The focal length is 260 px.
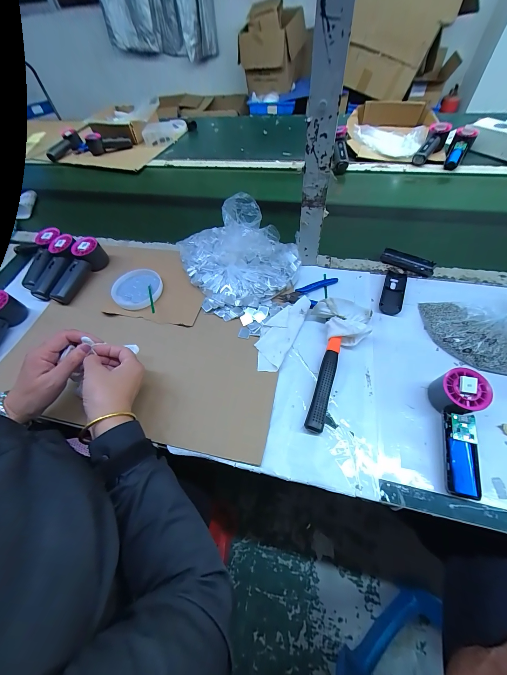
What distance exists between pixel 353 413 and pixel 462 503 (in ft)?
0.513

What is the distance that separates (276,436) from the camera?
376mm

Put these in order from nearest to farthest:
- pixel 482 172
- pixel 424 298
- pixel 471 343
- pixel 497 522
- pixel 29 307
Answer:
pixel 497 522, pixel 471 343, pixel 424 298, pixel 29 307, pixel 482 172

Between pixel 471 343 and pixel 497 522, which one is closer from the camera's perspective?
pixel 497 522

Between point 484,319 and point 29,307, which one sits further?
point 29,307

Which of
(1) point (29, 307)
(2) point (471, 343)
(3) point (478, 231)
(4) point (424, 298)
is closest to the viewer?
(2) point (471, 343)

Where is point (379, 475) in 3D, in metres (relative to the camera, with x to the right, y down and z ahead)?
(0.168, 0.183, 0.344)

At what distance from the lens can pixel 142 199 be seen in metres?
0.852

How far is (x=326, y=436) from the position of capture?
37.1cm

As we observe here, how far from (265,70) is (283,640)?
10.453 feet

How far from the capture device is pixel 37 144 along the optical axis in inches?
43.68

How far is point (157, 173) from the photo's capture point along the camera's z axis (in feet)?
2.936

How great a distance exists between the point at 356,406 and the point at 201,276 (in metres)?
0.378

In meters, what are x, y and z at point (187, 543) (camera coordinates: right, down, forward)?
(-0.065, 0.204, 0.257)

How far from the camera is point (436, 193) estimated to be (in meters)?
0.743

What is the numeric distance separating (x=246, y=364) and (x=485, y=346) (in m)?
0.388

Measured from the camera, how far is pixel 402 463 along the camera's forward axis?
348 millimetres

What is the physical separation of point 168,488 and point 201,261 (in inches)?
16.69

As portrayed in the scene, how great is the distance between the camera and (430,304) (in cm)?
46.6

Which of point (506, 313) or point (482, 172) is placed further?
point (482, 172)

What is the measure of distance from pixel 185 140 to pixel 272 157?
0.441 m

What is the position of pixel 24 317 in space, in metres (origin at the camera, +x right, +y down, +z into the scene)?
(-0.485, -0.042, 0.550)

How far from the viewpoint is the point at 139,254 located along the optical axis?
632mm
